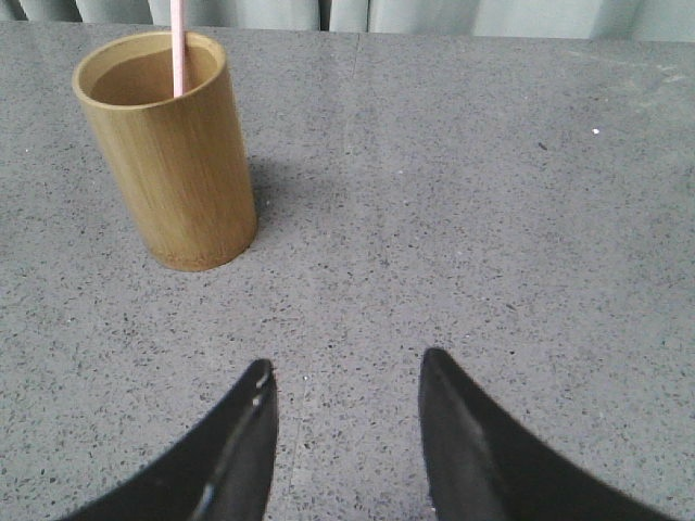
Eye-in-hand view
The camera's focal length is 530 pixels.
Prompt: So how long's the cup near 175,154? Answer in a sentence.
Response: Physically, the cup near 175,154 is about 14.6 cm in length.

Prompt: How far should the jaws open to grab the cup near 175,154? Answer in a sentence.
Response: The width of the cup near 175,154 is 7.4 cm.

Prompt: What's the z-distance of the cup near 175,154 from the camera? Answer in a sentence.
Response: The depth at the cup near 175,154 is 28.5 cm.

